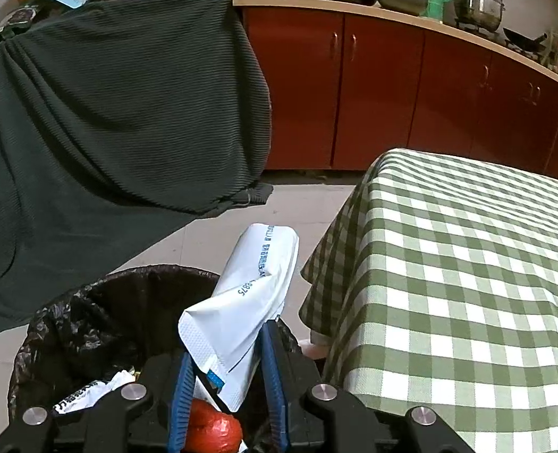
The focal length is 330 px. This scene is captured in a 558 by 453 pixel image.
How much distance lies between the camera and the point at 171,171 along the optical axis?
116.6 centimetres

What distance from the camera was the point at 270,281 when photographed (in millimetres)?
127

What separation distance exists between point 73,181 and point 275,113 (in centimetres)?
81.7

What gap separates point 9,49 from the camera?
31.14 inches

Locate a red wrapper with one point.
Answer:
(212,433)

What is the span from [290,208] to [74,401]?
43.33 inches

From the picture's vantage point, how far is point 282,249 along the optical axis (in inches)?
5.86

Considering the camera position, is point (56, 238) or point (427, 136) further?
point (427, 136)

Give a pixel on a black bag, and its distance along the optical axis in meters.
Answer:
(56, 332), 0.212 meters

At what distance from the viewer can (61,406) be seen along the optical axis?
199 mm

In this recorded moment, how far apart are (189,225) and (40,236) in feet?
1.935

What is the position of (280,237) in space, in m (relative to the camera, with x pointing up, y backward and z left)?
(-0.005, -0.157, -0.001)

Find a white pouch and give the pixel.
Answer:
(250,300)

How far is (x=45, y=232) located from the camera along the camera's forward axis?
101.0 centimetres

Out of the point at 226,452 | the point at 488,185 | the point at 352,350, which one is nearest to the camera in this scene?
the point at 352,350

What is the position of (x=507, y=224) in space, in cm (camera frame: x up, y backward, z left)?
(0.6, -25.6, -21.8)

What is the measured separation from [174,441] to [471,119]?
5.183ft

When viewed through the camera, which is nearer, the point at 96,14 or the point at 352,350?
the point at 352,350

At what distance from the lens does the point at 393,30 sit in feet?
3.310

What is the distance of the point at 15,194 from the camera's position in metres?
0.920
